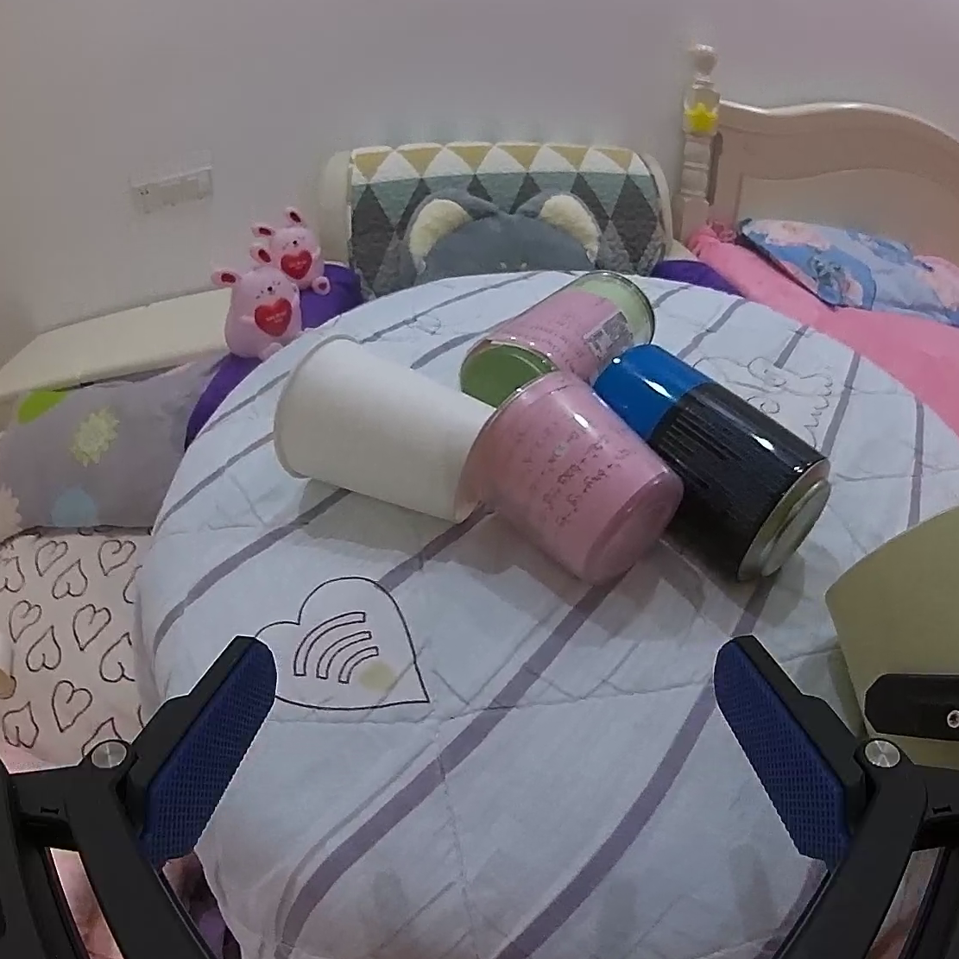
Q: distance between the pink can at x=580, y=482 and the cushion at x=503, y=739?
A: Estimated: 9.4 cm.
Q: Determine the physical width of the white paper cup.
A: Close to 5.9 cm.
Q: For the pink can, is its width over 10 cm? (yes/no)
A: No.
